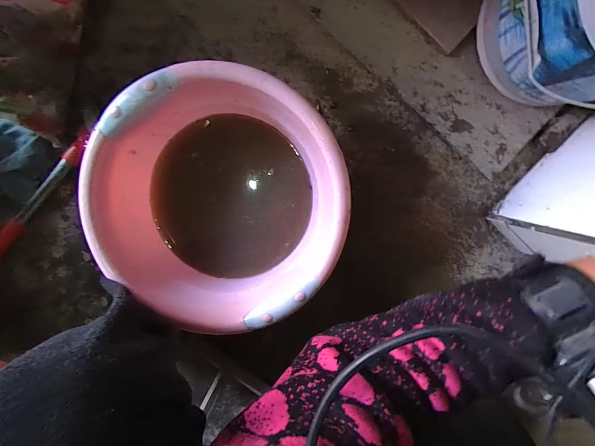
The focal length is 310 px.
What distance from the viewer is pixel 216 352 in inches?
22.44

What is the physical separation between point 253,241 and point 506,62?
0.45 meters

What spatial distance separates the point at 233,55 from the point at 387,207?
1.190 ft

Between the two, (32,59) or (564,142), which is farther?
(564,142)

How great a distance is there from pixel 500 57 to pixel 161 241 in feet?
1.86

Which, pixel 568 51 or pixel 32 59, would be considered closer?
pixel 568 51

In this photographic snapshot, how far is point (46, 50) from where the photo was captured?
461 millimetres

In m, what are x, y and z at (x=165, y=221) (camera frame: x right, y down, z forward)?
(-0.217, -0.003, 0.510)

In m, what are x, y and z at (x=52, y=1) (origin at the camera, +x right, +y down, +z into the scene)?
(-0.331, -0.298, 0.418)

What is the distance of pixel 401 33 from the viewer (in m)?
0.47

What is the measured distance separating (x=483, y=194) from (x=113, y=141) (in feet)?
1.89

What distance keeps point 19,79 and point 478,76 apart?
2.220ft

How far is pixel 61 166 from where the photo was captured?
619 millimetres

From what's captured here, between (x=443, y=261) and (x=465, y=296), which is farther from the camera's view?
(x=443, y=261)

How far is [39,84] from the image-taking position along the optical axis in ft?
1.53

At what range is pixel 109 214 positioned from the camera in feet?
1.41

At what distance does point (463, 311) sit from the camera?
228 mm

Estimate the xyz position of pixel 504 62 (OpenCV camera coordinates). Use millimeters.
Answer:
(286, -222, 428)

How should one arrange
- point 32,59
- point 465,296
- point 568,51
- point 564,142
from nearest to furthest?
point 465,296 < point 568,51 < point 32,59 < point 564,142

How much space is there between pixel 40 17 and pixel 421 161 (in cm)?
60.3

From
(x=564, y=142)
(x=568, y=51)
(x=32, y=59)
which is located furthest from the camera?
(x=564, y=142)

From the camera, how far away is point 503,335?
214mm

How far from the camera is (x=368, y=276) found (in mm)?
584
